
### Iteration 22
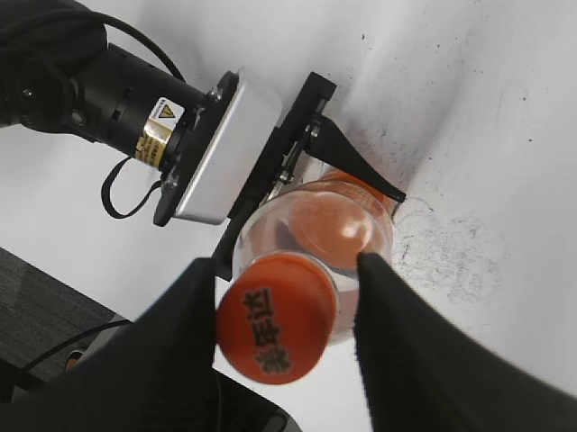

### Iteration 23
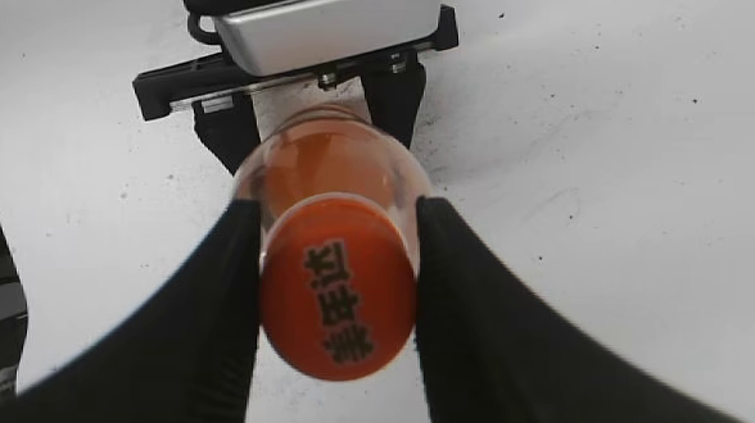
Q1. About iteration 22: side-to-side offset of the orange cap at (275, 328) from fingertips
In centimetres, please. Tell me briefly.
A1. Looks like 0.3 centimetres left.

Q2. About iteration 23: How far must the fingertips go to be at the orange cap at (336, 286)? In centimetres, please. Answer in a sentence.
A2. The fingertips are 2.0 centimetres from the orange cap at (336, 286).

